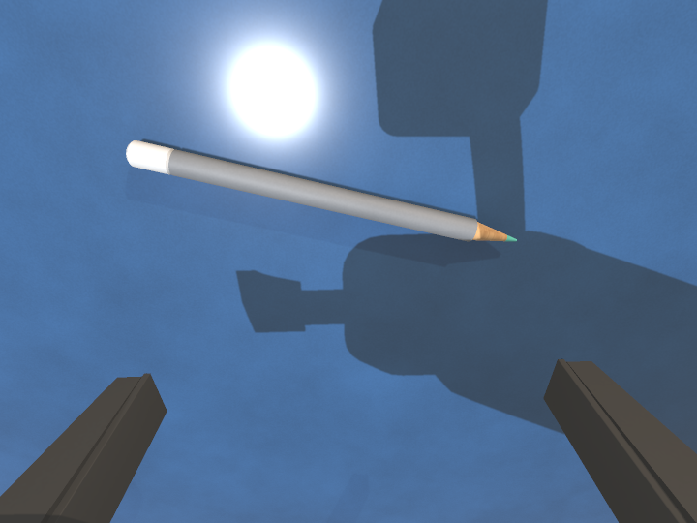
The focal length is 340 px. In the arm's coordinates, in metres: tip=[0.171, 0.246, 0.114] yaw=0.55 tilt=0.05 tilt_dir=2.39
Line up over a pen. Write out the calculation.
Pen: pixel (308, 193)
Going straight down, the gripper lands at: (352, 275)
Offset right in the image ≈ -0.014 m
Offset up in the image ≈ 0.038 m
Image right, in the arm's axes = (cos(yaw), sin(yaw)) = (cos(0.55), sin(0.55)) = (0.853, 0.523)
Image up, in the arm's axes = (-sin(yaw), cos(yaw)) = (-0.523, 0.853)
Move = offset right × image right + offset up × image up = -0.014 × (0.853, 0.523) + 0.038 × (-0.523, 0.853) = (-0.032, 0.025) m
Target = tip + move = (0.171, 0.246) + (-0.032, 0.025) = (0.139, 0.271) m
Distance to move = √((-0.032)² + 0.025²) = 0.041 m
Lined up before moving (within 0.02 m)? 0.041 ≥ 0.02, so no
